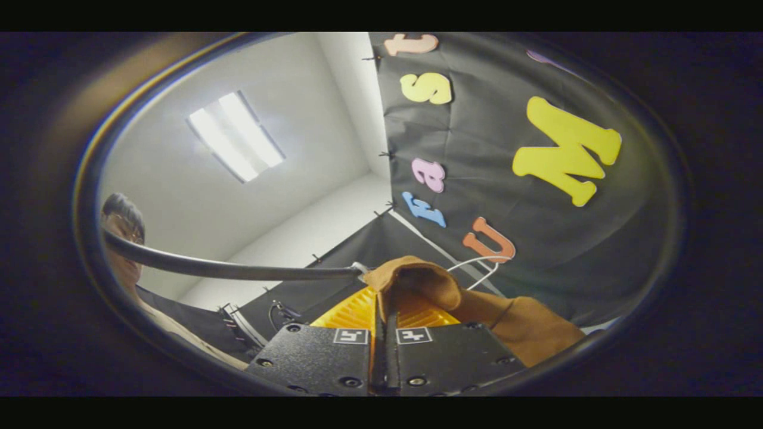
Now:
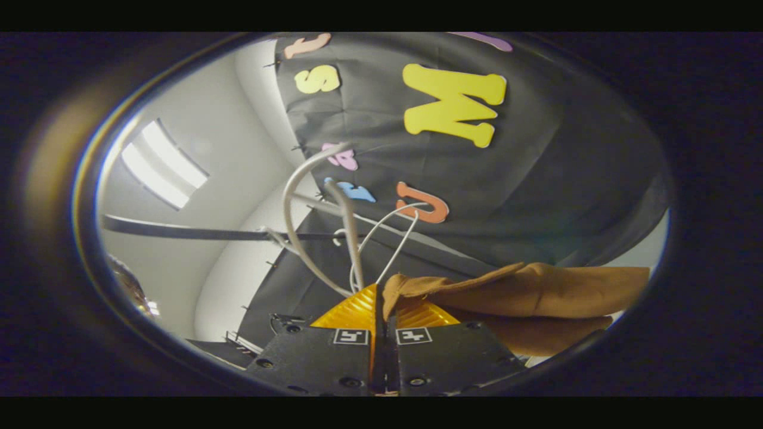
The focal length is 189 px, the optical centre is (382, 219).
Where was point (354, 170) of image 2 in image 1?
[437, 193]
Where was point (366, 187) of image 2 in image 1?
[443, 212]
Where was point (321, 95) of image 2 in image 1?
[428, 106]
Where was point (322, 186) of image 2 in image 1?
[396, 197]
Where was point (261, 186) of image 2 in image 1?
[334, 179]
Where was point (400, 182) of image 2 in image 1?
[481, 217]
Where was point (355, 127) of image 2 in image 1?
[456, 150]
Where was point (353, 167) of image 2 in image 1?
[438, 189]
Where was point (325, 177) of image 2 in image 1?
[403, 191]
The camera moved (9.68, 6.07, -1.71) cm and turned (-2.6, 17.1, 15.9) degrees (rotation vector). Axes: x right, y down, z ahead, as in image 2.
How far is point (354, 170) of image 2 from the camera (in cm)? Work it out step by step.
Same point in image 1: (437, 193)
Lens distortion: too large to triangulate
Depth ≈ 96.6 cm
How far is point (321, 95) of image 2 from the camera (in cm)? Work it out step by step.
Same point in image 1: (428, 106)
Lens distortion: too large to triangulate
Depth ≈ 54.7 cm
